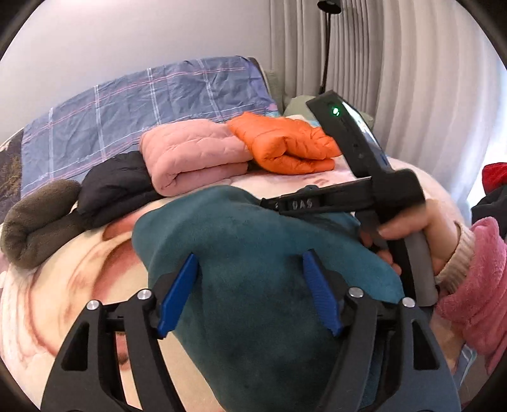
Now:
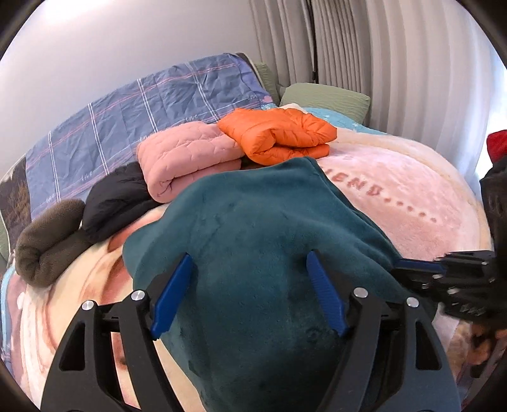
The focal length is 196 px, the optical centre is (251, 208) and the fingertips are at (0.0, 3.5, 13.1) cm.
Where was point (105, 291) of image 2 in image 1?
[98, 281]
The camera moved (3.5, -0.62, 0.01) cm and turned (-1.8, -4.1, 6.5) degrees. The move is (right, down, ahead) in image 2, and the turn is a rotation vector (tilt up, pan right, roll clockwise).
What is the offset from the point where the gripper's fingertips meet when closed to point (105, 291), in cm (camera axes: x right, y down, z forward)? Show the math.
Same point in image 1: (98, 281)
Lens distortion: too large to triangulate
Depth by eye ≈ 22.7 cm
Right of the camera ≈ -23.2 cm
Down from the camera ≈ 13.2 cm
From the fingertips = (right, down, depth) - fingertips = (-23.2, 13.2, 22.7) - (0.0, 3.5, 13.1) = (-23.2, 9.7, 9.6) cm
Between the fingers? no
